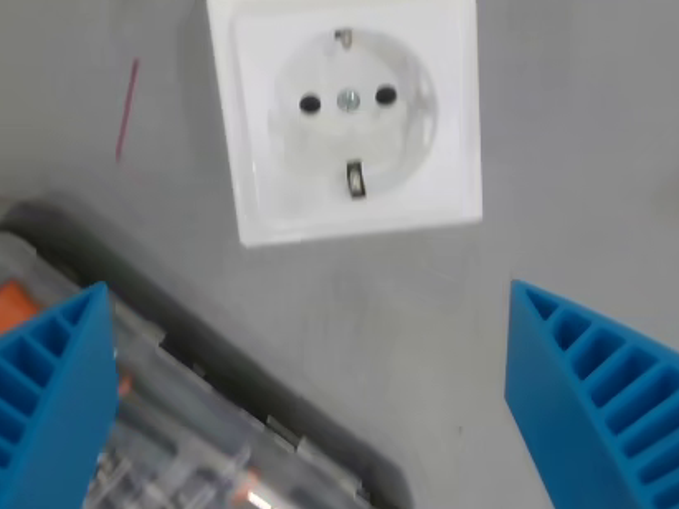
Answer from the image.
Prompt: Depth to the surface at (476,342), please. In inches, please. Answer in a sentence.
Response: From the lens, the surface at (476,342) is about 12.3 in away.

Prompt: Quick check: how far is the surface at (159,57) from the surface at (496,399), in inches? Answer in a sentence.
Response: Taking depth into account, the surface at (159,57) and the surface at (496,399) are 5.9 in apart.

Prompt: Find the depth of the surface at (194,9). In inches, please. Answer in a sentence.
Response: In this image, the depth of the surface at (194,9) is roughly 10.8 in.

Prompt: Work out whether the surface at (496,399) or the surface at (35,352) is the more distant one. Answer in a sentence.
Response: Seen from the camera, of the surface at (496,399) and the surface at (35,352) the further one is the surface at (496,399).

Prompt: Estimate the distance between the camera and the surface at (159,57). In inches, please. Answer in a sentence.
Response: From the lens, the surface at (159,57) is about 10.9 in away.

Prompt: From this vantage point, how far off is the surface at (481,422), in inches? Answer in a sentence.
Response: The z-distance from the camera to the surface at (481,422) is 12.7 in.

